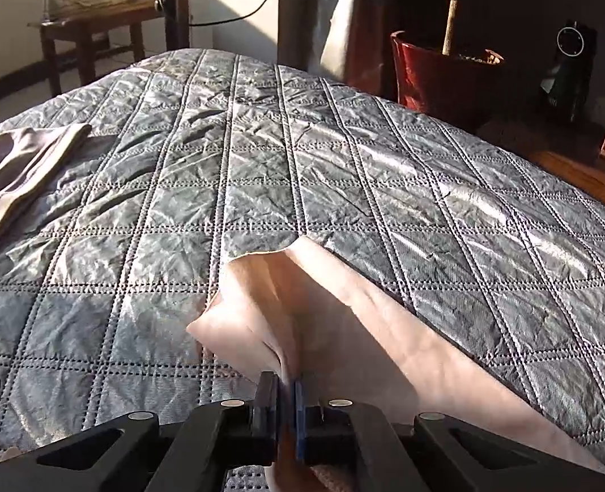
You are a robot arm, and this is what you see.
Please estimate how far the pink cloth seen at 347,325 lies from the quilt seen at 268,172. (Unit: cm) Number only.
15.7
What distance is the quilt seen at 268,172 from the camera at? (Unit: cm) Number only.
29.8
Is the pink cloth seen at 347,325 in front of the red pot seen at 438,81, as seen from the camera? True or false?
true
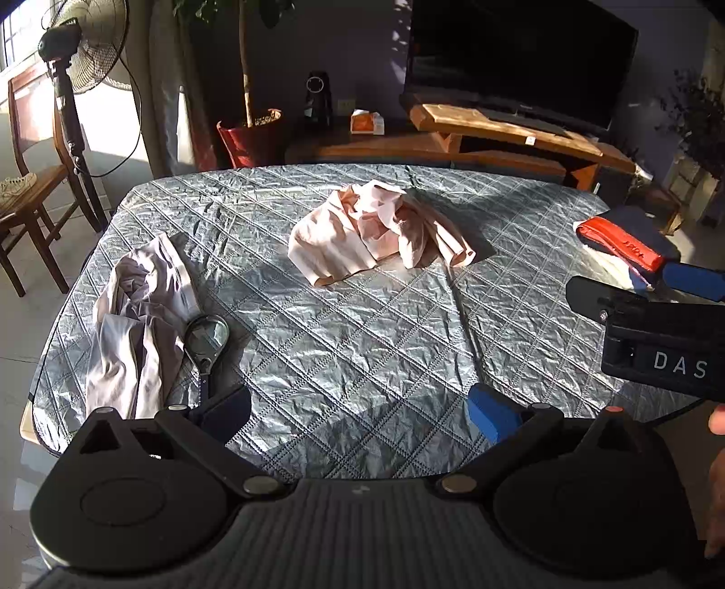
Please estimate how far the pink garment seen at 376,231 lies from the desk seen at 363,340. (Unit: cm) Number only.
15.6
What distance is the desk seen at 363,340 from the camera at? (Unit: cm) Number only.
33.1
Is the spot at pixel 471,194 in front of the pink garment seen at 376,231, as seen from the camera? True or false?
false
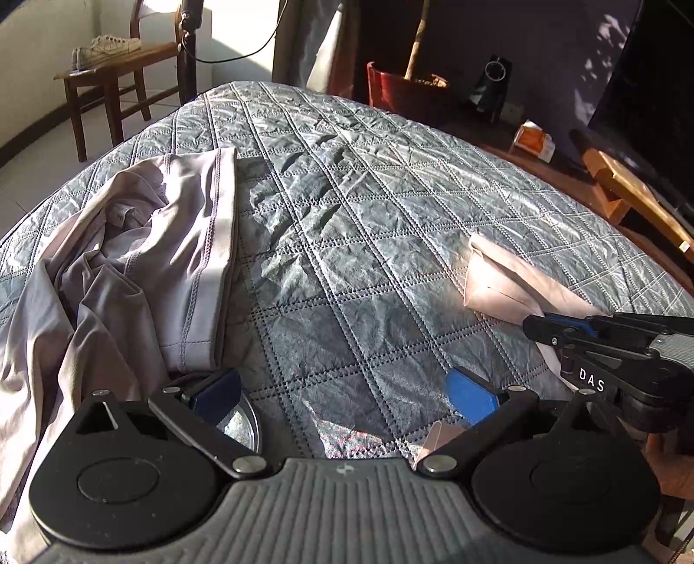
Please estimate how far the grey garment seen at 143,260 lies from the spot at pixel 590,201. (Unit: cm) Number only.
83.3
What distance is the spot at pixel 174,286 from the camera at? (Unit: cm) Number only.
14.8
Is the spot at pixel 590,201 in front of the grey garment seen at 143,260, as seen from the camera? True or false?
false
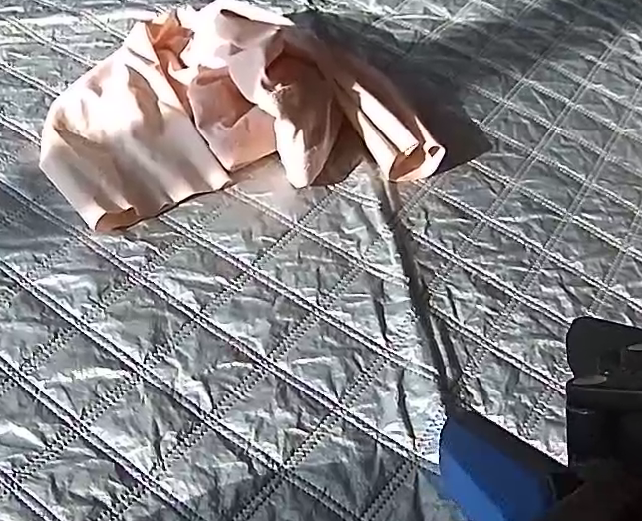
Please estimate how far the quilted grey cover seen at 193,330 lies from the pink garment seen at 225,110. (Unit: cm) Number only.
14.7
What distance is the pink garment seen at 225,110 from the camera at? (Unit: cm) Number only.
42.5
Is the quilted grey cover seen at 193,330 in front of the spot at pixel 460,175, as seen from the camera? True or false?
true
